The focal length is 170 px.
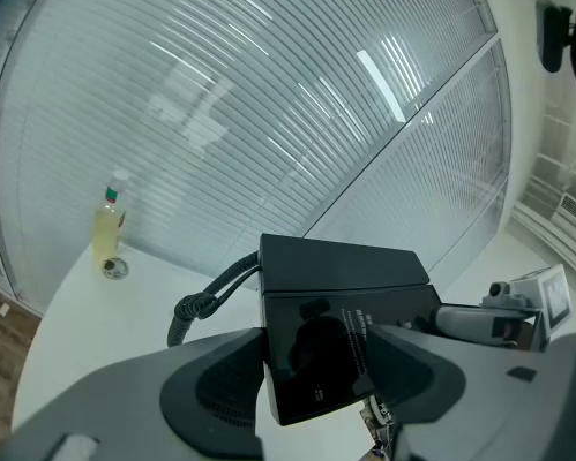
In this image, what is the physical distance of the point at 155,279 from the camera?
38.9 centimetres

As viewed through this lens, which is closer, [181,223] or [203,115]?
[203,115]

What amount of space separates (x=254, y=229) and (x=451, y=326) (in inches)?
19.96

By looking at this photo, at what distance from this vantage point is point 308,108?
1.263ft

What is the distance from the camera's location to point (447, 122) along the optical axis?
44.7 centimetres

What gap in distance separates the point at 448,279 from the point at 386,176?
175.1 centimetres

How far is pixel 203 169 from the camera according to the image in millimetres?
406

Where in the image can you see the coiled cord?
(203,301)

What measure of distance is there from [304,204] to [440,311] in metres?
0.454

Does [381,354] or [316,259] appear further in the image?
[316,259]

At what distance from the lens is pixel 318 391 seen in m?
0.077

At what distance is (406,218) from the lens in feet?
2.209

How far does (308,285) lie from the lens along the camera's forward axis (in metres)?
0.111

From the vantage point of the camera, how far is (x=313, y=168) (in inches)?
18.74

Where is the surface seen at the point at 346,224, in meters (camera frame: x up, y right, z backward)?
(0.025, 0.212, -0.608)

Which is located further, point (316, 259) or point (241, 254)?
point (241, 254)

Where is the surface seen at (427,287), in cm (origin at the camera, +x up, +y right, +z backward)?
(-5.4, 13.2, -12.9)

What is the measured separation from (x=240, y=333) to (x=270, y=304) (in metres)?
0.025
